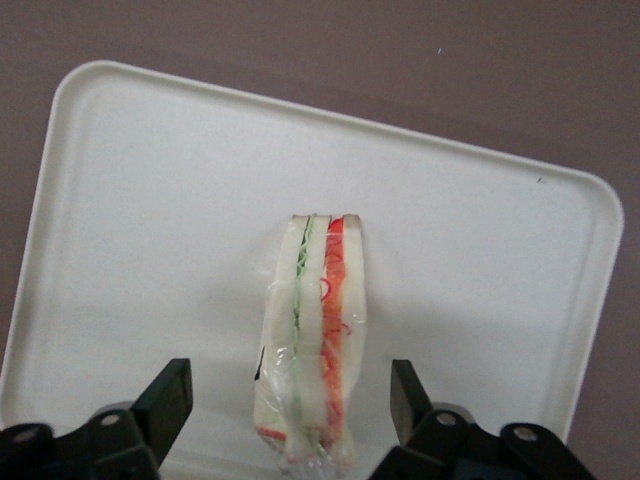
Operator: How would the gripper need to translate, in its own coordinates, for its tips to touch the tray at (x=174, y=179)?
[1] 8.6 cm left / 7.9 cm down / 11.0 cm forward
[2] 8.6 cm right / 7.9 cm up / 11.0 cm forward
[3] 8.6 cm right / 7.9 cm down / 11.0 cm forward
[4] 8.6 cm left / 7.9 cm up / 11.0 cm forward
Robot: [4]
